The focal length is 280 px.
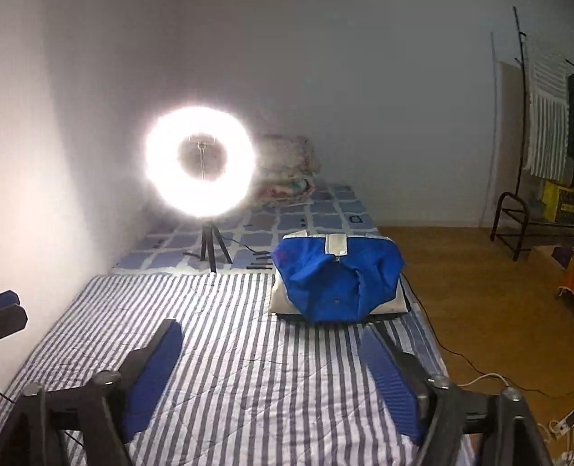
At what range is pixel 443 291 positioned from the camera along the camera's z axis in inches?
49.23

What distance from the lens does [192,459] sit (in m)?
0.301

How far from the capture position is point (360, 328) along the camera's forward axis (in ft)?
1.867

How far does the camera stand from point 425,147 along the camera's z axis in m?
1.831

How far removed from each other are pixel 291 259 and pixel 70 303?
27.88 inches

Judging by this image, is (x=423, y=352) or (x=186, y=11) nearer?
(x=423, y=352)

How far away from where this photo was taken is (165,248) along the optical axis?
995mm

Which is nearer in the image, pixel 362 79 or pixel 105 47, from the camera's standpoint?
pixel 105 47

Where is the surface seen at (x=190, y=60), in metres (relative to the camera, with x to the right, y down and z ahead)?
(-0.607, -1.145, 1.537)

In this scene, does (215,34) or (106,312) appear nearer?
(106,312)

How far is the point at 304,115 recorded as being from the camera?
1737 mm

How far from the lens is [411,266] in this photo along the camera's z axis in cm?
146.4

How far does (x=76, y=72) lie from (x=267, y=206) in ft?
3.362

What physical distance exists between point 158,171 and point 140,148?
58.2cm

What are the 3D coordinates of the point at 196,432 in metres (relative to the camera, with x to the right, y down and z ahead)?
(-0.137, 0.313, 0.349)

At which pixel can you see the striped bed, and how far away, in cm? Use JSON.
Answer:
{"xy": [222, 376], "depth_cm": 46.4}

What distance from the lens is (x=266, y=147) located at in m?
1.263

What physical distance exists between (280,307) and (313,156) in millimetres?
935
